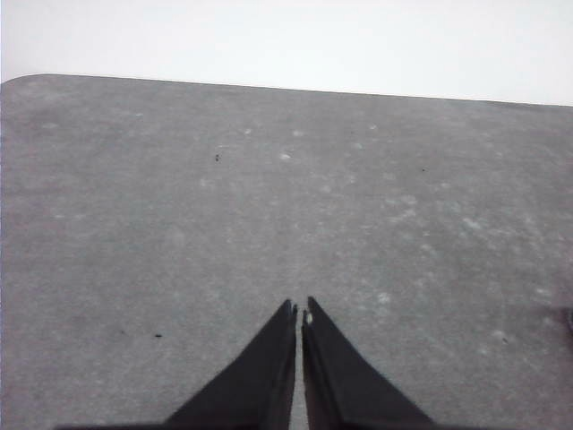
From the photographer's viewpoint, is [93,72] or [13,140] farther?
[93,72]

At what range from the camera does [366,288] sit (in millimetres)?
298

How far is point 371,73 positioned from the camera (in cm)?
67.6

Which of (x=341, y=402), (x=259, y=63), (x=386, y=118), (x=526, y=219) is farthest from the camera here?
(x=259, y=63)

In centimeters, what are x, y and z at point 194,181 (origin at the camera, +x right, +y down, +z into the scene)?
(-10.4, -3.3, 41.0)

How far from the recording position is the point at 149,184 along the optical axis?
0.398 m

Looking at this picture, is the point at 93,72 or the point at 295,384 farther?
the point at 93,72

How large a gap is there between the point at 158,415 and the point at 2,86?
0.611 metres

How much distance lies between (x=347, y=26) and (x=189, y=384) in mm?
580

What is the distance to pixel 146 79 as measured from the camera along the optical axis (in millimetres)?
677

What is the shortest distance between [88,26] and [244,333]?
1.953 ft

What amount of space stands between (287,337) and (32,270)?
0.860 ft

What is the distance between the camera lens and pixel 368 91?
27.30 inches

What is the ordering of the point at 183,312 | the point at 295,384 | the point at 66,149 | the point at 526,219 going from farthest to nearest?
the point at 66,149
the point at 526,219
the point at 183,312
the point at 295,384

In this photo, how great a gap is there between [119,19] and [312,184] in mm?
438

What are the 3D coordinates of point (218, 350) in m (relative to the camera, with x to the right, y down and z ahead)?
(-0.047, 0.081, 0.243)

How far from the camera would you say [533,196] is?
43.6 cm

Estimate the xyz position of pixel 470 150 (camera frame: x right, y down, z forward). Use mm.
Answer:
(224, -84, 531)

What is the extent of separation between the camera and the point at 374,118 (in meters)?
0.607

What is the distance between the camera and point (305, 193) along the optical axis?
408 millimetres

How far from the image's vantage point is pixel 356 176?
1.470 ft

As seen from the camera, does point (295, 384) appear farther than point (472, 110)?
No

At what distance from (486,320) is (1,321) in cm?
31.3
